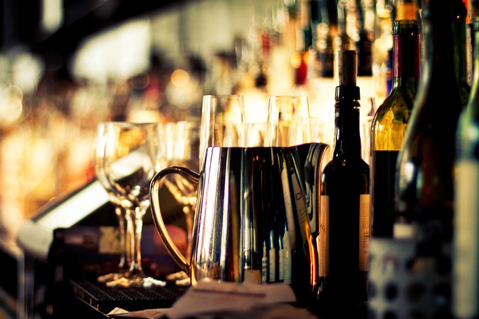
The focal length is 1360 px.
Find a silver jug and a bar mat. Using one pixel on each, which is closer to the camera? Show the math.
Silver jug: pixel (253, 216), depth ~ 144.2 cm
Bar mat: pixel (125, 295), depth ~ 162.7 cm
Comparison: 144.2 < 162.7
Answer: silver jug
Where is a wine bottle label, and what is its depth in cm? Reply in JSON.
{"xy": [467, 237], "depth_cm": 107.9}
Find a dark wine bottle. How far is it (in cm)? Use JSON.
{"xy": [432, 125], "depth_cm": 129.8}
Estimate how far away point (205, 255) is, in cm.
145.3
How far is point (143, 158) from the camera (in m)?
1.79
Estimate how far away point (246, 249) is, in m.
1.43
